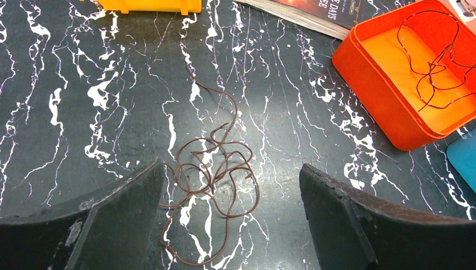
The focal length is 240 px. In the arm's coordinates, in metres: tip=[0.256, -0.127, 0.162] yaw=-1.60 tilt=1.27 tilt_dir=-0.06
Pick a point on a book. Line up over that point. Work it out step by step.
Book: at (328, 16)
Where the gripper would land: (216, 199)
Gap right in the picture ≈ 0.172 m
Gap up in the picture ≈ 0.290 m
Picture right, in the arm's axes = (cos(yaw), sin(yaw)) = (cos(-1.60), sin(-1.60)) = (-0.029, -1.000)
Picture up, in the arm's axes = (-sin(yaw), cos(yaw)) = (1.000, -0.029)
Move = gap right × picture right + gap up × picture up = 0.172 × (-0.029, -1.000) + 0.290 × (1.000, -0.029) = (0.285, -0.180) m
New position = tip + move = (0.256, -0.127) + (0.285, -0.180) = (0.541, -0.307) m
Distance to move = √(0.285² + (-0.180)²) = 0.337 m
Lined up to begin with (within 0.02 m)? 0.337 ≥ 0.02, so no
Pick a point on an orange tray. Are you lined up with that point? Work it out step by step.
Orange tray: at (371, 63)
Where the gripper would land: (216, 199)
Gap right in the picture ≈ 0.195 m
Gap up in the picture ≈ 0.171 m
Picture right, in the arm's axes = (cos(yaw), sin(yaw)) = (cos(-1.60), sin(-1.60)) = (-0.029, -1.000)
Picture up, in the arm's axes = (-sin(yaw), cos(yaw)) = (1.000, -0.029)
Move = gap right × picture right + gap up × picture up = 0.195 × (-0.029, -1.000) + 0.171 × (1.000, -0.029) = (0.165, -0.200) m
New position = tip + move = (0.256, -0.127) + (0.165, -0.200) = (0.421, -0.327) m
Distance to move = √(0.165² + (-0.200)²) = 0.259 m
Lined up (within 0.02 m)? 0.259 ≥ 0.02, so no
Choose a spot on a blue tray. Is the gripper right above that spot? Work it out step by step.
Blue tray: at (461, 149)
Where the gripper would land: (216, 199)
Gap right in the picture ≈ 0.327 m
Gap up in the picture ≈ 0.069 m
Picture right, in the arm's axes = (cos(yaw), sin(yaw)) = (cos(-1.60), sin(-1.60)) = (-0.029, -1.000)
Picture up, in the arm's axes = (-sin(yaw), cos(yaw)) = (1.000, -0.029)
Move = gap right × picture right + gap up × picture up = 0.327 × (-0.029, -1.000) + 0.069 × (1.000, -0.029) = (0.060, -0.329) m
New position = tip + move = (0.256, -0.127) + (0.060, -0.329) = (0.316, -0.456) m
Distance to move = √(0.060² + (-0.329)²) = 0.334 m
Lined up (within 0.02 m)? 0.334 ≥ 0.02, so no
